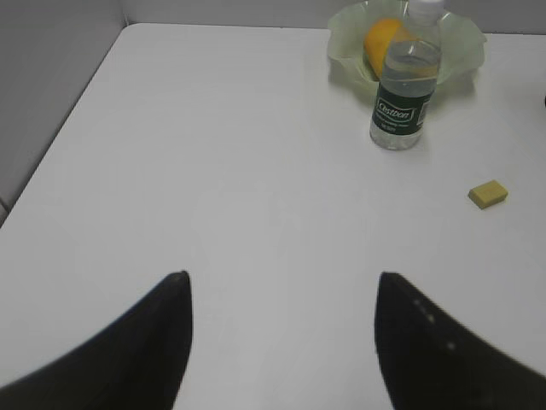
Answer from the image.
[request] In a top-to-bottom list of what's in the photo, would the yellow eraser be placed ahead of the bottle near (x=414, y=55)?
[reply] no
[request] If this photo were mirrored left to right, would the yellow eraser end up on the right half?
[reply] no
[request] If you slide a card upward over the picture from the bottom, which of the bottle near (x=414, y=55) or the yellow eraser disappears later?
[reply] the bottle
